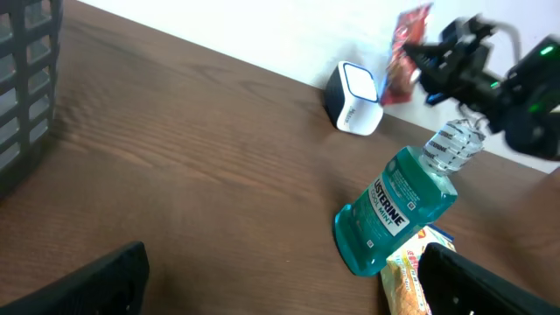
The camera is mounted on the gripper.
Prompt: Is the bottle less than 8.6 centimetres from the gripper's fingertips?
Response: No

